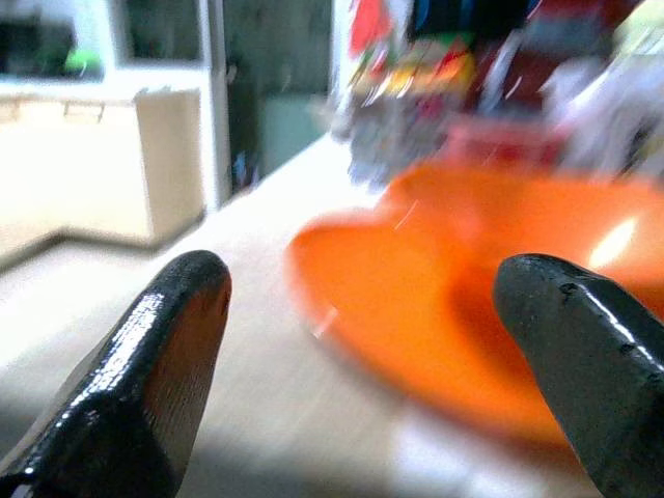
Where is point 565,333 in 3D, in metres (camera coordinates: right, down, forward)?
(0.043, 0.016, 0.077)

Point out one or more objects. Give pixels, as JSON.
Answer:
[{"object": "flat round orange plastic plate", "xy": [415, 312]}]

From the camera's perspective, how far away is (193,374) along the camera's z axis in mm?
77

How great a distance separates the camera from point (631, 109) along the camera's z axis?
369 millimetres

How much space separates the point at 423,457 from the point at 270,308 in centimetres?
12.1

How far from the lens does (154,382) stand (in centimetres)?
6.3

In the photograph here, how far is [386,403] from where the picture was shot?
184 mm

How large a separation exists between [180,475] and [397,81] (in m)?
0.500

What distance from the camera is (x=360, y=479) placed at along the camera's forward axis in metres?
0.152

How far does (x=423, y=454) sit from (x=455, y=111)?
403 mm

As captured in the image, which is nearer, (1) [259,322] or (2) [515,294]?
(2) [515,294]

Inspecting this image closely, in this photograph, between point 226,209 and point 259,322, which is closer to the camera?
point 259,322

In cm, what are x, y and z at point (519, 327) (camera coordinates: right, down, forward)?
(4.2, 1.9, 9.5)

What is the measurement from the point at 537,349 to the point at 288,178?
1.634ft

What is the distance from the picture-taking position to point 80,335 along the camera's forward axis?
22.3cm

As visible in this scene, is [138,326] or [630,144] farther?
[630,144]

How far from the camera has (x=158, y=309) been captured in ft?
0.228

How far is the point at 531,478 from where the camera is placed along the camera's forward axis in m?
0.154
